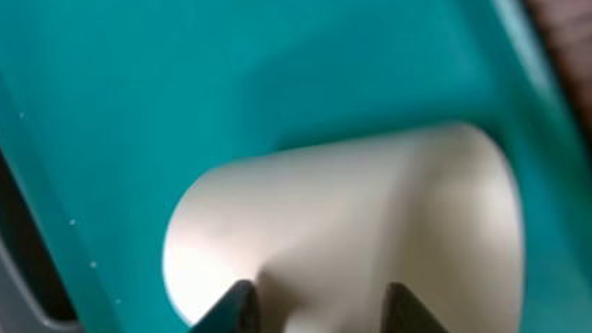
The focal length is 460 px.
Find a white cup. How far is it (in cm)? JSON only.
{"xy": [330, 219], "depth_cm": 9.6}
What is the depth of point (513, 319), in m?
0.13
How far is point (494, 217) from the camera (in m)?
0.12
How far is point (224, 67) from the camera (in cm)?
18.2
